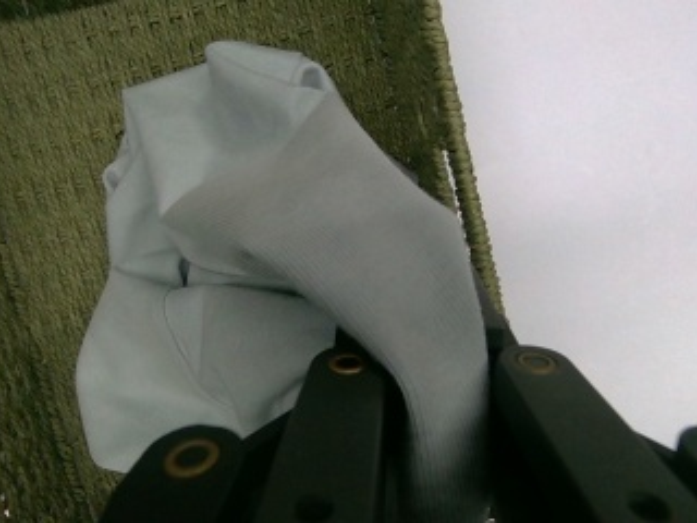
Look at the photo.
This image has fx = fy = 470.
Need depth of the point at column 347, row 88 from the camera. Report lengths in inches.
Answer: That's 10.9 in.
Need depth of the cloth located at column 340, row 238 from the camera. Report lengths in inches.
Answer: That's 3.5 in.
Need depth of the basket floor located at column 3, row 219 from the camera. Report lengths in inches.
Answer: That's 11.1 in.
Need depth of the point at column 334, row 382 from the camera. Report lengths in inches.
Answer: That's 2.8 in.
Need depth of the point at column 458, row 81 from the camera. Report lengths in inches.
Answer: That's 11.3 in.
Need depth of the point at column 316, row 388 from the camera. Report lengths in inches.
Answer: That's 2.8 in.
